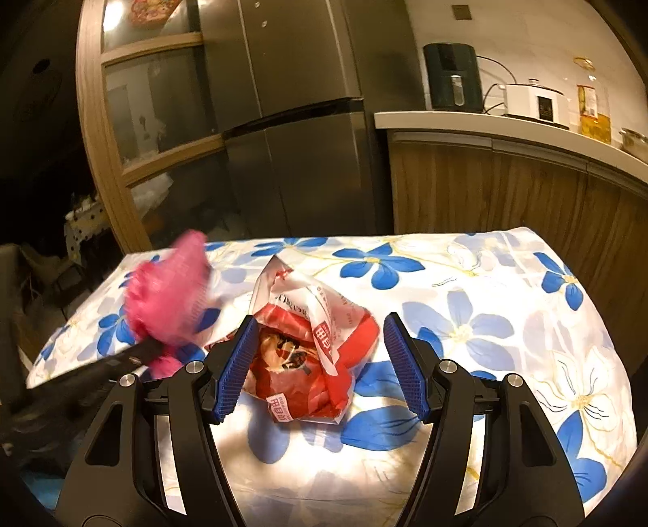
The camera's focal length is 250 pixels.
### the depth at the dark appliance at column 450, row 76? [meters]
About 0.603 m

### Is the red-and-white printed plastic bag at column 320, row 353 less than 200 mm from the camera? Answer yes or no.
Yes

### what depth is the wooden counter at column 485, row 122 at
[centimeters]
About 43.0 cm

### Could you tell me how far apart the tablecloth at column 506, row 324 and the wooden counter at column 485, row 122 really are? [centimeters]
About 52.9 cm

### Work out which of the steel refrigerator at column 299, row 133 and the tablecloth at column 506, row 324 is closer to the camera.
The tablecloth

